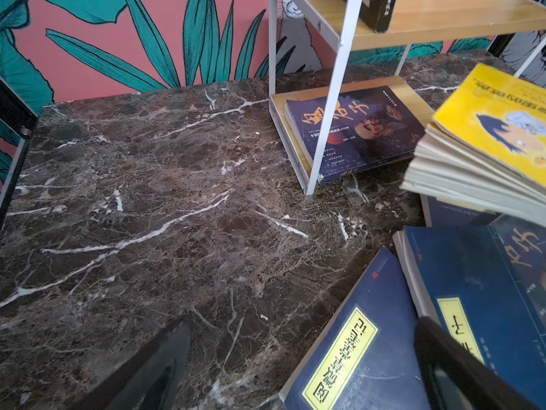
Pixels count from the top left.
Q: Which side of the labelled navy book near <375, 131> is its near side to the gripper, left or right, as the camera sees it?
A: left
Q: If you widened the canvas to add room next to the yellow book near <509, 140> on the side away from the labelled navy book near <375, 131>, which edge would you extend, left or right?
A: right
